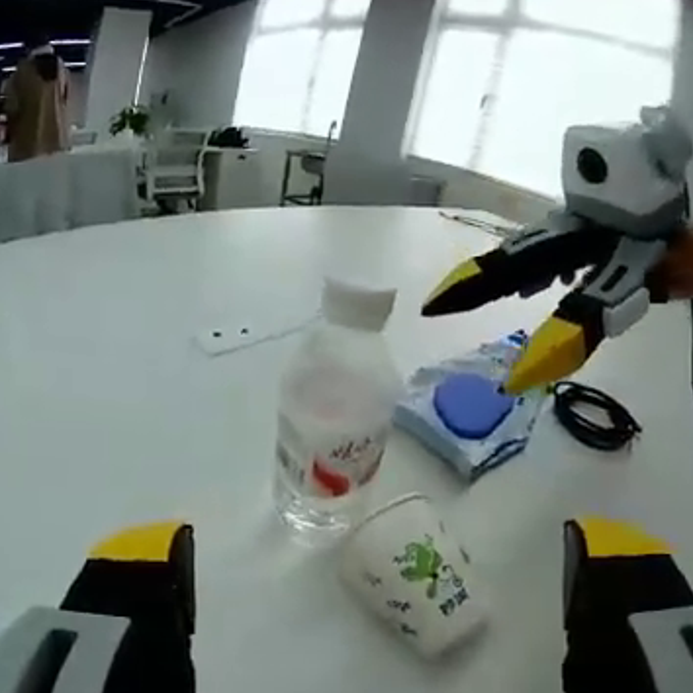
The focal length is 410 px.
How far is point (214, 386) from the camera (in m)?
0.368
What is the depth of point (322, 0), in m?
2.860
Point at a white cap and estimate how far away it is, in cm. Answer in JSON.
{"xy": [353, 306], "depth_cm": 17.5}
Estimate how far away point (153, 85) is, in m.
4.819
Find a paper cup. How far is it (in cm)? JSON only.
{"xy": [404, 564], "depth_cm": 18.8}
